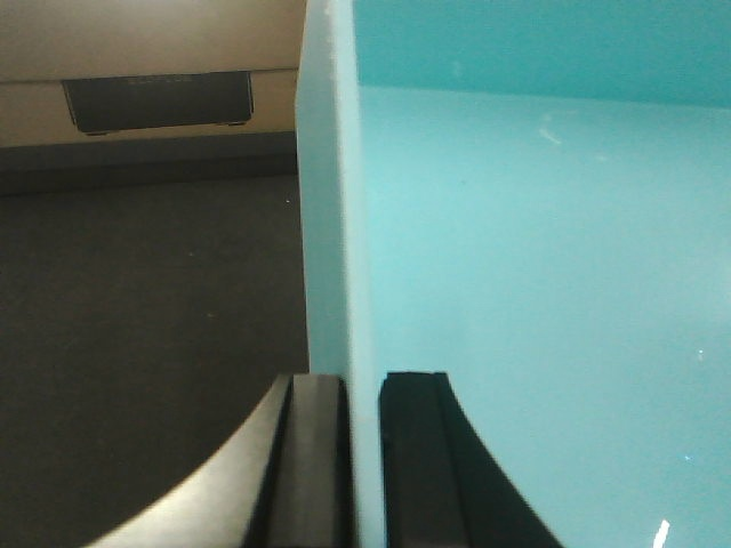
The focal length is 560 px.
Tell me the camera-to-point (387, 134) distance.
Approx. 0.239 metres.
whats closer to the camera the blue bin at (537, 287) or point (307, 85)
Point (307, 85).
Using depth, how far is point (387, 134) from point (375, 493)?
Approx. 0.175 metres.
